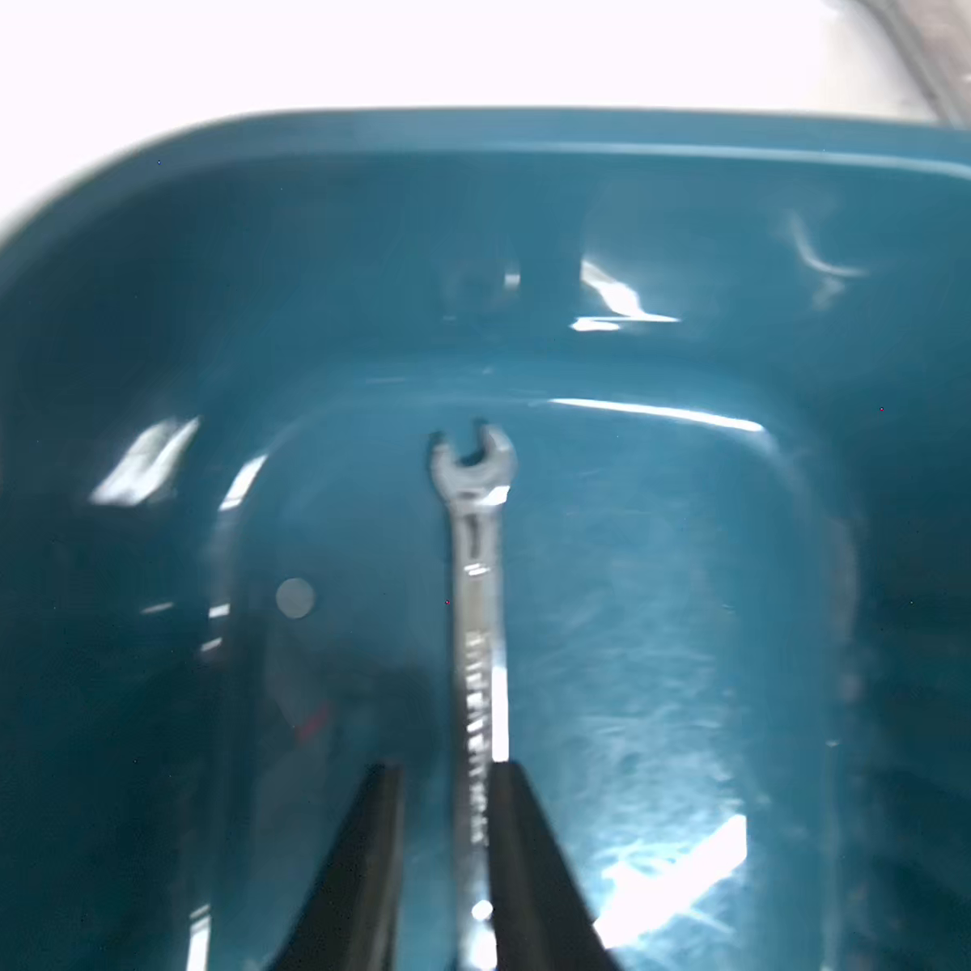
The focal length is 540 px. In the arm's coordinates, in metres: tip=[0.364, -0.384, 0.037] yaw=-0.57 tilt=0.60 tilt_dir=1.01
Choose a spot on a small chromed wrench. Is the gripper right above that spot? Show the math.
Small chromed wrench: at (475, 587)
Going straight down, the gripper lands at: (451, 747)
Error right in the picture ≈ 0.005 m
Error up in the picture ≈ 0.032 m
Picture right, in the arm's axes = (cos(yaw), sin(yaw)) = (cos(-0.57), sin(-0.57)) = (0.842, -0.540)
Picture up, in the arm's axes = (-sin(yaw), cos(yaw)) = (0.540, 0.842)
Move = error right × picture right + error up × picture up = 0.005 × (0.842, -0.540) + 0.032 × (0.540, 0.842) = (0.021, 0.024) m
Goal = tip + move = (0.364, -0.384) + (0.021, 0.024) = (0.385, -0.360) m
Distance to move = √(0.021² + 0.024²) = 0.032 m
Lined up (within 0.02 m)? 0.032 ≥ 0.02, so no
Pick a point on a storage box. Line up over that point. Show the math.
Storage box: at (939, 335)
Going straight down, the gripper lands at: (451, 747)
Error right in the picture ≈ 0.073 m
Error up in the picture ≈ 0.067 m
Picture right, in the arm's axes = (cos(yaw), sin(yaw)) = (cos(-0.57), sin(-0.57)) = (0.842, -0.540)
Picture up, in the arm's axes = (-sin(yaw), cos(yaw)) = (0.540, 0.842)
Move = error right × picture right + error up × picture up = 0.073 × (0.842, -0.540) + 0.067 × (0.540, 0.842) = (0.098, 0.017) m
Goal = tip + move = (0.364, -0.384) + (0.098, 0.017) = (0.462, -0.367) m
Distance to move = √(0.098² + 0.017²) = 0.099 m
Lined up already (within 0.02 m)? 0.099 ≥ 0.02, so no
